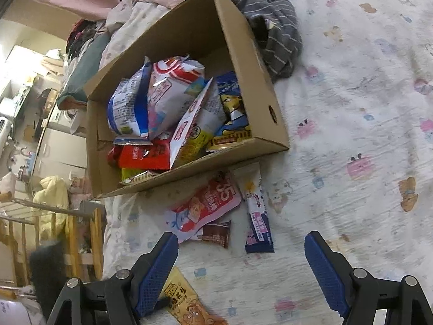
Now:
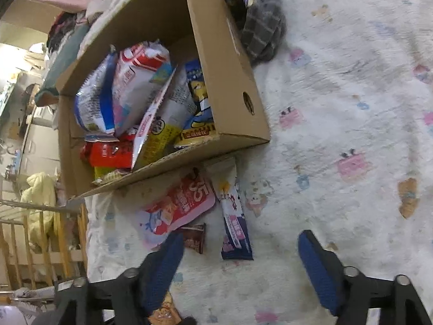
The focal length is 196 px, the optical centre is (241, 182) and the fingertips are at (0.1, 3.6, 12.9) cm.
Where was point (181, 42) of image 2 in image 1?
[209, 57]
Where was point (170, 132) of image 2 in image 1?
[204, 137]
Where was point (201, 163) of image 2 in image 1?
[227, 167]
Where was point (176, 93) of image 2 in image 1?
[210, 104]
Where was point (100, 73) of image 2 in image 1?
[135, 82]
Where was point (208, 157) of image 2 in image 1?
[236, 161]
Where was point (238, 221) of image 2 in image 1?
[261, 217]
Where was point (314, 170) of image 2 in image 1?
[327, 172]
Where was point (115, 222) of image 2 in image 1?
[138, 221]
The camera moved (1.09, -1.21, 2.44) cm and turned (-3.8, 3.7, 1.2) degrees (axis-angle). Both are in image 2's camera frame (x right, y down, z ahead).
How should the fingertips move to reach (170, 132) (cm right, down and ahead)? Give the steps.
In image 1: (204, 137)
Lens distortion: too large to triangulate
Estimated depth ≈ 14.6 cm
Right of the camera ≈ -5.7 cm
Down from the camera ≈ -4.1 cm
From the fingertips = (right, down, depth) - fingertips = (-5.7, -4.1, 14.6) - (0.1, 3.6, 12.9) = (-5.8, -7.7, 1.7) cm
Would the fingertips close on that exact spot? no
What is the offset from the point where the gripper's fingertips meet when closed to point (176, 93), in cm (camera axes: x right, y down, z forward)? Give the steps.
In image 1: (210, 104)
Lens distortion: too large to triangulate
Estimated depth ≈ 13.8 cm
Right of the camera ≈ -5.1 cm
Down from the camera ≈ -7.1 cm
From the fingertips = (right, down, depth) - fingertips = (-5.1, -7.1, 13.8) - (0.1, 3.6, 12.9) = (-5.2, -10.7, 0.9) cm
Would the fingertips close on that exact spot? no
